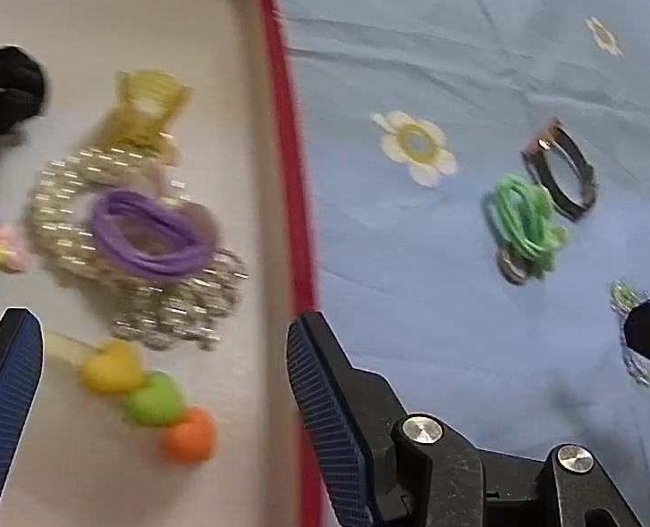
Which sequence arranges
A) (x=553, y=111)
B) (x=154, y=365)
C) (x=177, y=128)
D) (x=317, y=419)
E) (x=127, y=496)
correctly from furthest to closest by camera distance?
(x=553, y=111) > (x=177, y=128) > (x=154, y=365) > (x=127, y=496) > (x=317, y=419)

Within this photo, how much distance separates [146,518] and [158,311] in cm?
7.3

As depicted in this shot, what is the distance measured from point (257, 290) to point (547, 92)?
0.930 feet

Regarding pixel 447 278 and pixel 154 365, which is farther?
pixel 447 278

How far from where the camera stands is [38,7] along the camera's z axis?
0.222 m

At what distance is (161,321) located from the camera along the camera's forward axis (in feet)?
0.607

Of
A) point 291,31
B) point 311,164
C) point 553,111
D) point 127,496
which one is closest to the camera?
point 127,496

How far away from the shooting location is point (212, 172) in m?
0.227

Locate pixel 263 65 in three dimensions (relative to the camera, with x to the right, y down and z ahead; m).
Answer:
(-0.027, -0.095, 0.253)

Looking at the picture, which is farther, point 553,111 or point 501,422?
point 553,111

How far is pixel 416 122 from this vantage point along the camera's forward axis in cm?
29.5

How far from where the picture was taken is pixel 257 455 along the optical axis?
0.611 feet

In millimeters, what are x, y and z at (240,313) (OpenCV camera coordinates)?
(-31, 19, 205)

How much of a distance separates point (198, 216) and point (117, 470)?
9.0 centimetres

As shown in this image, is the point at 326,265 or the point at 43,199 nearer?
the point at 43,199

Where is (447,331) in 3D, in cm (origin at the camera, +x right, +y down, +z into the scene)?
(5.6, 3.1, 24.5)

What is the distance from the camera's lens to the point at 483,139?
31.5 centimetres

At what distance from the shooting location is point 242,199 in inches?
8.98

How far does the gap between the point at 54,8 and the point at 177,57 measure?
0.068m

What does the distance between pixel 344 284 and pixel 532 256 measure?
0.113 metres

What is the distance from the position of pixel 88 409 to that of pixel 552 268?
0.240 m

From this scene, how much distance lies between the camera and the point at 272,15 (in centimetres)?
25.3

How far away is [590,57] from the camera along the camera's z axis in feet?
1.424
